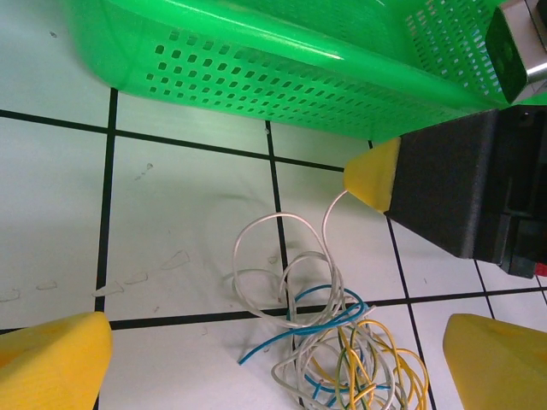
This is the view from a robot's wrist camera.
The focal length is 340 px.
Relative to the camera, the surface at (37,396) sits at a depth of 2.6 inches.
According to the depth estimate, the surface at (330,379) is 7.3 inches from the camera.
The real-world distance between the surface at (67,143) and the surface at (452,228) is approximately 7.2 inches.
